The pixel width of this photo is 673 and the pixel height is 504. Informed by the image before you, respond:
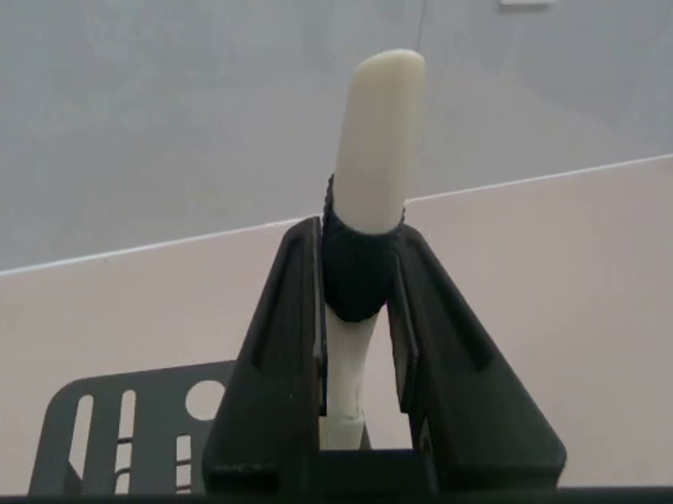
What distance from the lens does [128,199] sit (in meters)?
0.508

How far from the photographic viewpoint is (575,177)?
0.766 metres

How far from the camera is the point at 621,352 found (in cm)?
47.0

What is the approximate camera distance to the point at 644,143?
84.7 centimetres

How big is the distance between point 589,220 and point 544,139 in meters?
0.147

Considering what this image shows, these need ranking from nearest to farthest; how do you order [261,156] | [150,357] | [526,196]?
[150,357] → [261,156] → [526,196]

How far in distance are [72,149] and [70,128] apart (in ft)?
0.073

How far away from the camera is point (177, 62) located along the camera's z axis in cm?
44.9

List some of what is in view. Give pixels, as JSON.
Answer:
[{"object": "white-handled utensil", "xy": [375, 126]}]

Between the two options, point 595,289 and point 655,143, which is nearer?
point 595,289

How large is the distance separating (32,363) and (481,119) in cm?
61.2

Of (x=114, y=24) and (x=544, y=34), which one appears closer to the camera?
(x=114, y=24)

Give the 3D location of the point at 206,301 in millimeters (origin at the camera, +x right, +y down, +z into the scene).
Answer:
(-135, 52, 468)

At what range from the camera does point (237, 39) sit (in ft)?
1.512

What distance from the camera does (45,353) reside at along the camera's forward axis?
15.58 inches

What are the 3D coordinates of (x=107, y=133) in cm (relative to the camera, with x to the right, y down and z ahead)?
(-23.6, -12.2, 45.9)

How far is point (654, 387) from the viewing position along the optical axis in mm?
436

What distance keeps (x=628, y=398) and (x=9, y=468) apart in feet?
1.685
